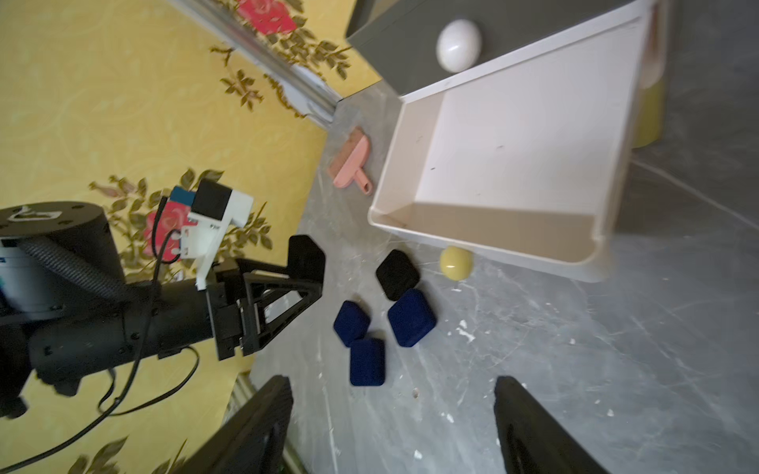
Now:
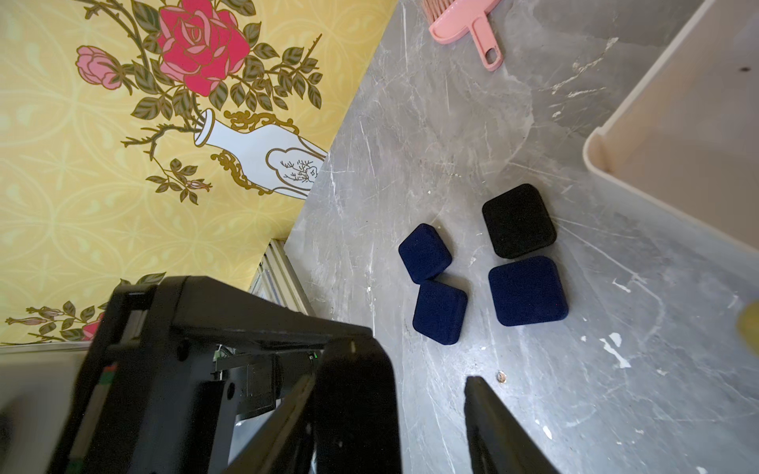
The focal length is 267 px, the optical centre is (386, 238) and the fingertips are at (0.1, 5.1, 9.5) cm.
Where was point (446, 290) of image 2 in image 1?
[365, 341]
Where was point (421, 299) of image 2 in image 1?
[353, 358]
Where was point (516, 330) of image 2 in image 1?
[415, 349]
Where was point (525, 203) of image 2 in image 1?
[394, 261]
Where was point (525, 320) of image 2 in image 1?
[411, 336]
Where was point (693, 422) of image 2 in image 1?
[510, 355]
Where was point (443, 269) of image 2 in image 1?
[365, 329]
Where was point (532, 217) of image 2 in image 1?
[398, 267]
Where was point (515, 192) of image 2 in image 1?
[388, 257]
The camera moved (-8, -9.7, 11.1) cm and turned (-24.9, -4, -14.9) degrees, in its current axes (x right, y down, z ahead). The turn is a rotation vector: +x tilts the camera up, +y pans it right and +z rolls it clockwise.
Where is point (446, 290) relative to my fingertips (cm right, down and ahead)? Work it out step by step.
Same point in image 1: (365, 341)
Lens distortion: small, but non-square pixels can throw off triangulation
Estimated depth ≈ 29.4 cm
Right of the camera ≈ 6.5 cm
Down from the camera ≈ 5.4 cm
From the fingertips = (right, down, depth) - fingertips = (6.5, 5.4, 29.4) - (0.1, 5.1, 9.5) = (6.4, 0.3, 19.9) cm
Between the fingers? no
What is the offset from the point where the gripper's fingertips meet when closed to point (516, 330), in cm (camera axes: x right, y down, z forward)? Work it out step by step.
Same point in image 1: (415, 349)
Lens distortion: small
Corrected for the turn = (415, 349) rotated by (24.9, 4, 14.9) degrees = (418, 234)
Shift in x = 418 - 516 = -98 px
Pixels from centre = 418 - 386 = 32 px
Depth = (focal length × move right - pixels from centre × move ahead) / shift = (267 × (-8) - 32 × 11.1) / (-98) = (-2136 - 355.2) / (-98) = -2491.2 / (-98) = 25.4 cm
Right of the camera ≈ 12.4 cm
Down from the camera ≈ 8.2 cm
From the fingertips = (right, down, depth) - fingertips = (12.4, 8.2, 25.4) - (0.1, 5.1, 9.5) = (12.3, 3.1, 15.9) cm
Between the fingers? no
